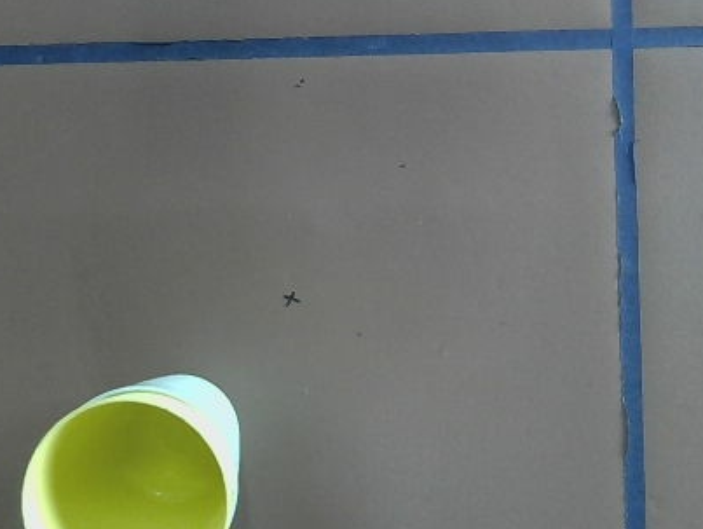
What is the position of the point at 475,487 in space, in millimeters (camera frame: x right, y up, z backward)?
(60, -108, -400)

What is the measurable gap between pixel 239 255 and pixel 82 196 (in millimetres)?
82

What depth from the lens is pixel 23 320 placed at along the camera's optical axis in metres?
0.39

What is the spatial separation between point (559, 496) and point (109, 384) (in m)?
0.23

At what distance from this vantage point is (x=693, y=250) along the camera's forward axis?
1.296ft

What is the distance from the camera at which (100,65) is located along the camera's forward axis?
387 mm

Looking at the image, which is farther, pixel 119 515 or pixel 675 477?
pixel 675 477

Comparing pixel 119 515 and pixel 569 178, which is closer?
pixel 119 515

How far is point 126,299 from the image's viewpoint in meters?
0.39

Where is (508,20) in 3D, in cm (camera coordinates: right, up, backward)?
(7.7, 11.9, -38.8)

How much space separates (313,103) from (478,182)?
0.294 ft

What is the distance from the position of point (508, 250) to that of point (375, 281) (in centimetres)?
6.6

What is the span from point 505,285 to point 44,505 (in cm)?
22.4

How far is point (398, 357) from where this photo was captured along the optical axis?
396mm

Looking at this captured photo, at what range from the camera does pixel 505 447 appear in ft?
1.31

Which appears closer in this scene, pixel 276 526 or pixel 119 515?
pixel 119 515

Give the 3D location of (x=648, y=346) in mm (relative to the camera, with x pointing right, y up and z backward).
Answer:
(144, -40, -397)

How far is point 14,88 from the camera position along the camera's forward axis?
0.39 meters

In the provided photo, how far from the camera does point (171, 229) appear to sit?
0.39m

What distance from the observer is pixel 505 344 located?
0.40 meters
